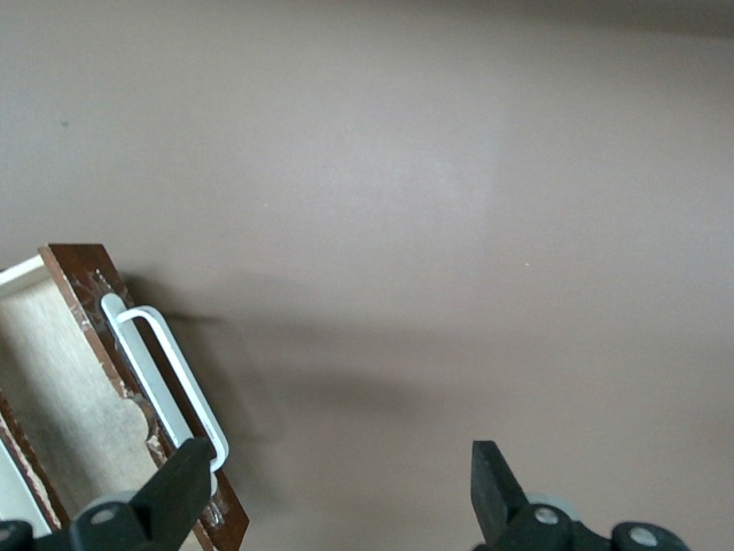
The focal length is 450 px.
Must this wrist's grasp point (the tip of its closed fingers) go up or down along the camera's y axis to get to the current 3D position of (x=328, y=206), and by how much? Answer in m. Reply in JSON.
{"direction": "up", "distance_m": 0.145}

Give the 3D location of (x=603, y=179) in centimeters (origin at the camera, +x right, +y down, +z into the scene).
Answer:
(28.5, -12.4, 53.9)

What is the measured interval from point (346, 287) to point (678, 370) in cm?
44.3

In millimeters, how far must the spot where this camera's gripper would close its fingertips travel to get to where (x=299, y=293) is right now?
405

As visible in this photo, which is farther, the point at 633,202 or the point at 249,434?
the point at 249,434

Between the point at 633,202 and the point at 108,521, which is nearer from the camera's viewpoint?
the point at 108,521

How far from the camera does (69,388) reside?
451mm

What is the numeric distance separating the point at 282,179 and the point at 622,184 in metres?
0.414

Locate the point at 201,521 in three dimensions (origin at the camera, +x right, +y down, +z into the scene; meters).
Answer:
(-0.127, 0.180, 0.331)

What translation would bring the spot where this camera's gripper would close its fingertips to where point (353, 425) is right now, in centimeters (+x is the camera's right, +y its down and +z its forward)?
(-1.0, 13.7, 42.2)

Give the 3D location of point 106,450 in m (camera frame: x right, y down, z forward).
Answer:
(-0.275, 0.176, 0.461)

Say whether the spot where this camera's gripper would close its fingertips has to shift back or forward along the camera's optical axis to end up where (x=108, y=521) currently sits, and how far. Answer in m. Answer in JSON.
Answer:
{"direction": "back", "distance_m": 0.064}

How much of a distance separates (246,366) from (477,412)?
1.013ft

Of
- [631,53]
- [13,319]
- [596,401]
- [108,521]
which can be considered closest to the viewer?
[108,521]

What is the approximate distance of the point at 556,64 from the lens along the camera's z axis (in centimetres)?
52.1

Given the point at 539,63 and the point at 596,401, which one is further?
the point at 596,401

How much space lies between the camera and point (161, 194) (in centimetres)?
54.1

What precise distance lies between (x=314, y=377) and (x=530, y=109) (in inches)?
16.67

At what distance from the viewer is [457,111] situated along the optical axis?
1.734 ft

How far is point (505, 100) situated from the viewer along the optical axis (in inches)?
20.73

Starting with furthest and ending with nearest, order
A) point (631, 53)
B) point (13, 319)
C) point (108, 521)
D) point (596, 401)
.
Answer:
1. point (596, 401)
2. point (631, 53)
3. point (13, 319)
4. point (108, 521)

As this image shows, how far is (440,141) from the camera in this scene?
1.751ft

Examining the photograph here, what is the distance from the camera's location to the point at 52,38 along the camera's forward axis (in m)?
0.516

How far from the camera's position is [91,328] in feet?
1.095

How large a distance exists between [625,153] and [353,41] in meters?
0.352

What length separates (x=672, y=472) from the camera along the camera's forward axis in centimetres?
59.3

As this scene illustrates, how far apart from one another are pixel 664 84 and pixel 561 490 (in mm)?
529
